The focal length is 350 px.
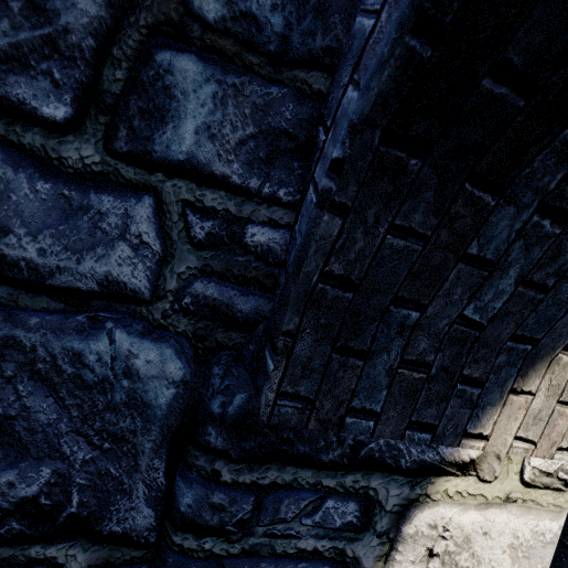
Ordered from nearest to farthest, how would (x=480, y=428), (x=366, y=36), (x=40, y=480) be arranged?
1. (x=366, y=36)
2. (x=40, y=480)
3. (x=480, y=428)

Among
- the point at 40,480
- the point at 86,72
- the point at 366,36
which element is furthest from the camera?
the point at 40,480

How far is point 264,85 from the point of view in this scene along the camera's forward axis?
0.92 metres

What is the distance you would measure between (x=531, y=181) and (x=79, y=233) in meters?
1.02

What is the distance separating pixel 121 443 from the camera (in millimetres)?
929

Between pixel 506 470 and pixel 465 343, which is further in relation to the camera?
pixel 506 470

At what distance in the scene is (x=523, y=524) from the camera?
3.83 feet

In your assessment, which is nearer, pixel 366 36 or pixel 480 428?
pixel 366 36

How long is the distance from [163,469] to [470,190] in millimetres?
1037

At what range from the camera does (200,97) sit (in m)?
0.88

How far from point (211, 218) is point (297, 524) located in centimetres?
88

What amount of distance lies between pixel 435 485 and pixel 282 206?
3.21 feet

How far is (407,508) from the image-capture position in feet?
3.45

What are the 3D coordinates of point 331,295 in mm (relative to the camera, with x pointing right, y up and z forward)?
(119, -29, 864)

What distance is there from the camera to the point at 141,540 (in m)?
0.97

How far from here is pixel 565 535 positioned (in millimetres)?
2247

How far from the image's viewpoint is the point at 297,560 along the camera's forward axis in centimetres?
99

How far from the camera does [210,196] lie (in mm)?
914

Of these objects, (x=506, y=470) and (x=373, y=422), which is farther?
(x=506, y=470)

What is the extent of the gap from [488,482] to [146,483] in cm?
107

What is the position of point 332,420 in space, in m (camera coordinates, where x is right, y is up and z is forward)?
(0.14, -0.38, 0.96)

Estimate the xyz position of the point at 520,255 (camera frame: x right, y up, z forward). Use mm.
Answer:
(588, 70, 843)

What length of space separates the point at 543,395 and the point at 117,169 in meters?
1.40
